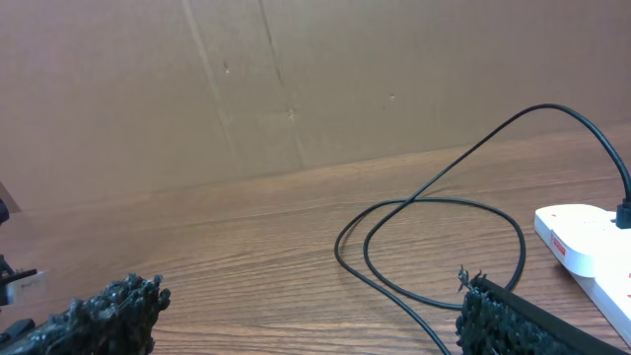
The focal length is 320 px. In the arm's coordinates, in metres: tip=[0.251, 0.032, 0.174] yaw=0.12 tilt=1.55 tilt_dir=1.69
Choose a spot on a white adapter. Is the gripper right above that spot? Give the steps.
White adapter: pixel (588, 243)
Where the gripper would land: below the picture
Offset right in the picture ~ 0.204 m
Offset up in the picture ~ 0.147 m
Picture right, in the arm's axes = (cos(yaw), sin(yaw)) = (cos(0.12), sin(0.12)) = (0.993, 0.120)
Picture up, in the arm's axes = (-sin(yaw), cos(yaw)) = (-0.120, 0.993)
Move = offset right * picture right + offset up * picture up = 0.204 * (0.993, 0.120) + 0.147 * (-0.120, 0.993) = (0.185, 0.170) m
Goal = tip + move = (0.251, 0.032) + (0.185, 0.170) = (0.436, 0.202) m
Distance to move = sqrt(0.185**2 + 0.170**2) = 0.251 m
Lined up (within 0.02 m)? 0.251 >= 0.02, so no
